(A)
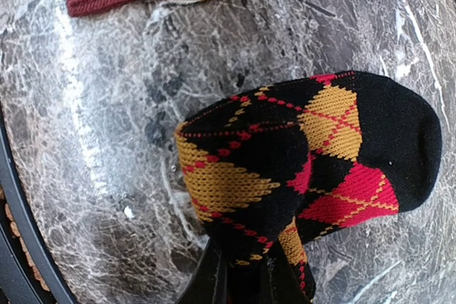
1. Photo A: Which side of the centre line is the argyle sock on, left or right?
right
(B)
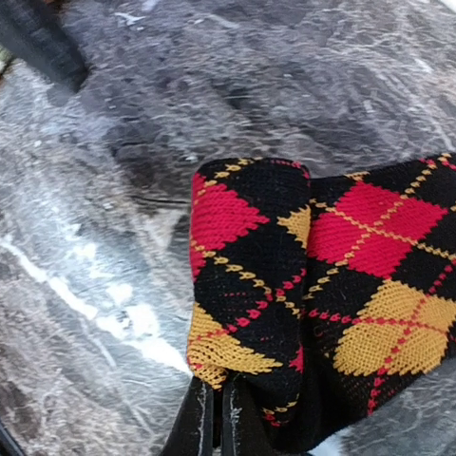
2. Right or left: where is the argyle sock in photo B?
right
